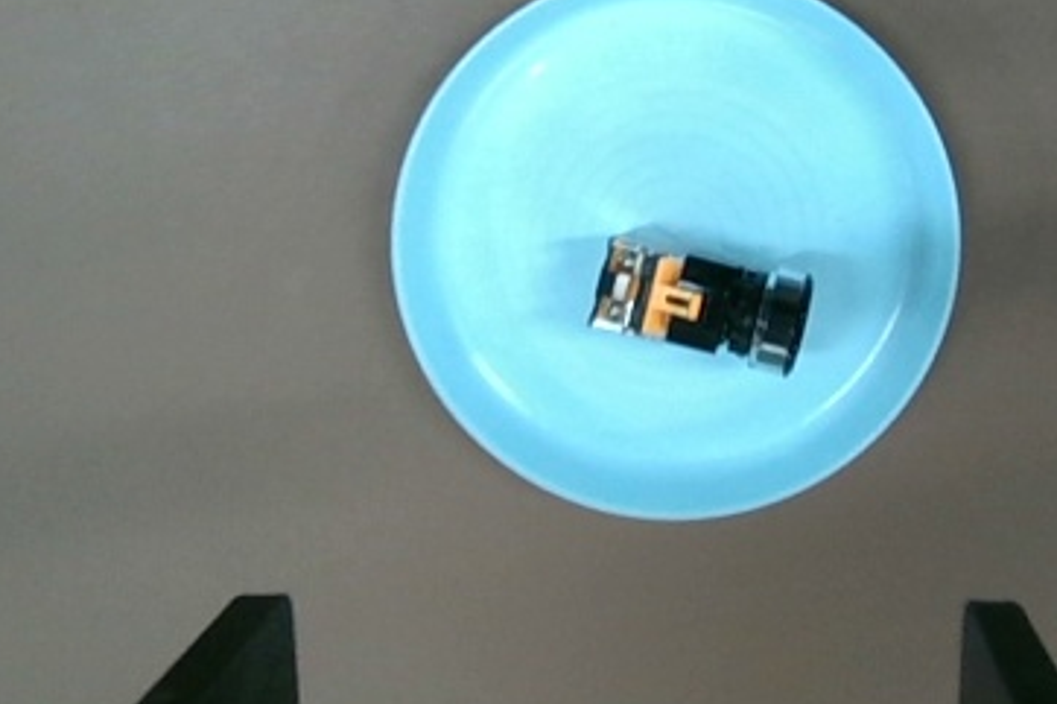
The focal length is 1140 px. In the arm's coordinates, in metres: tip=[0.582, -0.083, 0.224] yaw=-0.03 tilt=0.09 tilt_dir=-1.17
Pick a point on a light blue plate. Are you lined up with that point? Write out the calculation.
Light blue plate: at (693, 103)
Spot straight below the gripper: (642, 333)
Offset right in the image ~ 0.018 m
Offset up in the image ~ 0.069 m
Image right, in the arm's axes = (cos(yaw), sin(yaw)) = (cos(-0.03), sin(-0.03)) = (1.000, -0.030)
Image up, in the arm's axes = (-sin(yaw), cos(yaw)) = (0.030, 1.000)
Move = offset right * image right + offset up * image up = 0.018 * (1.000, -0.030) + 0.069 * (0.030, 1.000) = (0.020, 0.068) m
Target = tip + move = (0.582, -0.083) + (0.020, 0.068) = (0.602, -0.015) m
Length of the move = sqrt(0.020**2 + 0.068**2) = 0.071 m
Lined up (within 0.02 m)? 0.071 >= 0.02, so no
